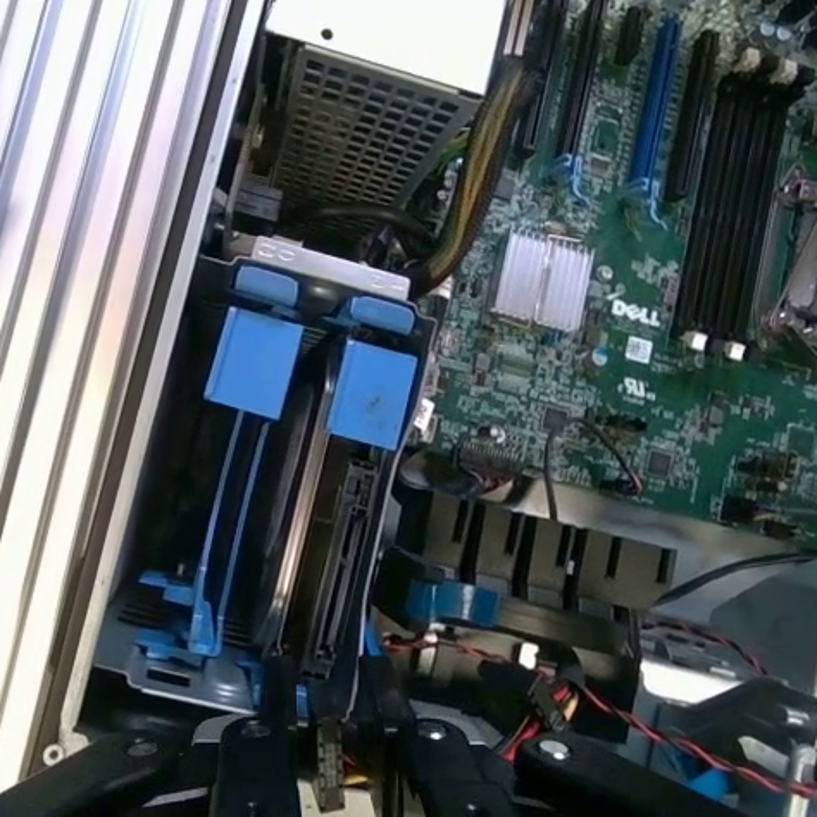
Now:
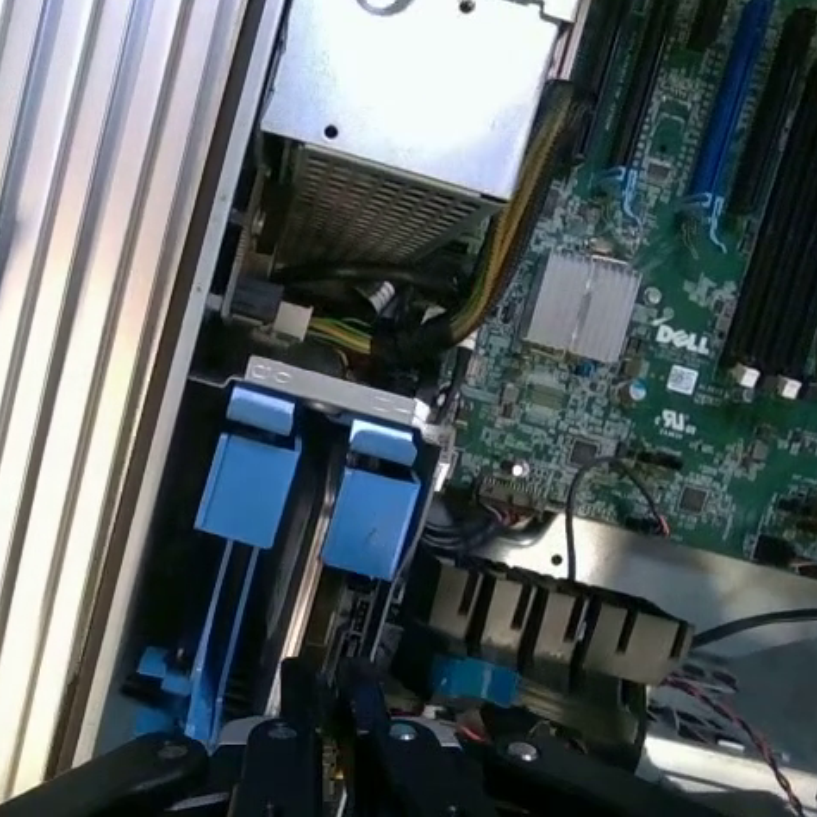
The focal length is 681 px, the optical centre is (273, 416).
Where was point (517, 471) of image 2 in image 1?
[495, 435]
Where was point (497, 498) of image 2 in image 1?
[477, 462]
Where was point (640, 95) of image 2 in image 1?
[578, 99]
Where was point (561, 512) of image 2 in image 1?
[538, 476]
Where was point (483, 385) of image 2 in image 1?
[457, 355]
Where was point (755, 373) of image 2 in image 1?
[703, 336]
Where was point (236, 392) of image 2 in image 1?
[244, 268]
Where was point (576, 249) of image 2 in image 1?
[533, 230]
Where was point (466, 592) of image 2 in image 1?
[458, 519]
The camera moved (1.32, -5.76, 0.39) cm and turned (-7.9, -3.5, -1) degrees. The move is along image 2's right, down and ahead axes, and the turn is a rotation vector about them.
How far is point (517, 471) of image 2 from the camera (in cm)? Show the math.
In image 1: (495, 435)
Lens distortion: small
Corrected for the turn = (495, 435) rotated by (7.9, 3.5, 1) degrees = (544, 345)
Parallax in y = 345 - 471 = -126 px
Pixels from centre = 345 - 416 = -71 px
Depth = (focal length × move down - pixels from centre × move ahead) / parallax = (681 × (-5.76) - (-71) × 0.39) / (-126) = (-3922.56 - (-27.69)) / (-126) = -3894.87 / (-126) = 30.9 cm
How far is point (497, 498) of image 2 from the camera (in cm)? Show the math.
In image 1: (477, 462)
Lens distortion: small
Corrected for the turn = (477, 462) rotated by (7.9, 3.5, 1) degrees = (523, 372)
Parallax in y = 372 - 498 = -126 px
Pixels from centre = 372 - 416 = -44 px
Depth = (focal length × move down - pixels from centre × move ahead) / parallax = (681 × (-5.76) - (-44) × 0.39) / (-126) = (-3922.56 - (-17.16)) / (-126) = -3905.4 / (-126) = 31.0 cm
